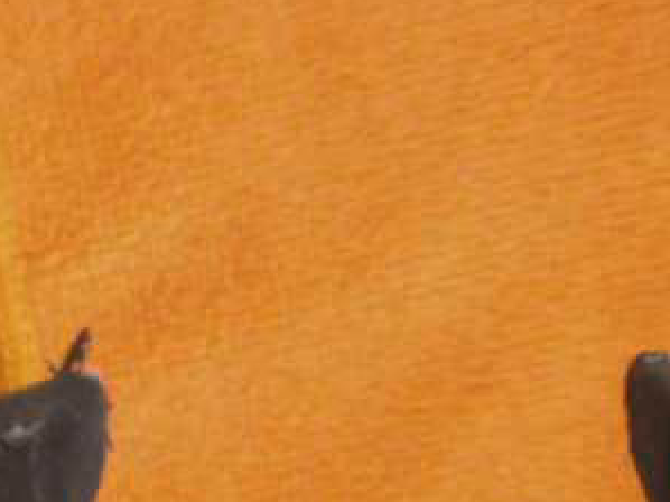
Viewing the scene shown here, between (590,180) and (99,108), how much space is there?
0.257 ft

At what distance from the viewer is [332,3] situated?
223mm

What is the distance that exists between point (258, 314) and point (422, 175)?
0.034 meters

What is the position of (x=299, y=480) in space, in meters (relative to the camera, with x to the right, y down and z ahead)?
(-0.006, 0.037, 0.230)

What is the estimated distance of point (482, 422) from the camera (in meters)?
0.229

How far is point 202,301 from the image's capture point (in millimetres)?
230

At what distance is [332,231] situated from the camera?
0.226m

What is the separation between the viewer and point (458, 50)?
0.730 ft

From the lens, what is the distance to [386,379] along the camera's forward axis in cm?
22.8

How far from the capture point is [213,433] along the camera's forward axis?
23.1cm

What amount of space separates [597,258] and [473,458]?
3.8cm

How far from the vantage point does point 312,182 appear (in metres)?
0.226

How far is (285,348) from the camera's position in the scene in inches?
9.01

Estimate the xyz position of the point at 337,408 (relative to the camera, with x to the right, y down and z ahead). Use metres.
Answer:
(0.000, 0.025, 0.229)

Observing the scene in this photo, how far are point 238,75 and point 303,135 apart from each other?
14 mm

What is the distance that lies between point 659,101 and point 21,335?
108 mm

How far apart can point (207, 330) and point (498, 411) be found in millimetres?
49

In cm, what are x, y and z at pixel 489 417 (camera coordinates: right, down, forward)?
(2.5, 2.7, 22.9)
